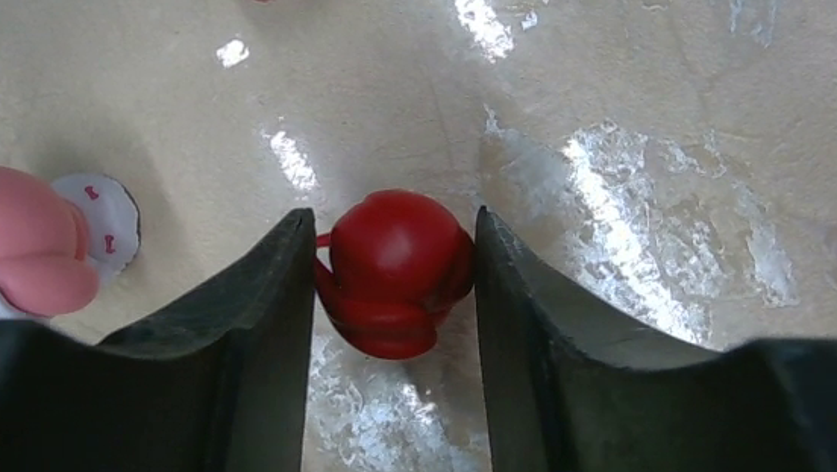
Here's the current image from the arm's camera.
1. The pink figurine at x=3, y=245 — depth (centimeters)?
14.4
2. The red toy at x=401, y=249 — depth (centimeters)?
12.8
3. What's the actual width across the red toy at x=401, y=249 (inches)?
1.4
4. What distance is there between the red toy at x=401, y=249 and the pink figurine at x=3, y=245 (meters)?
0.098
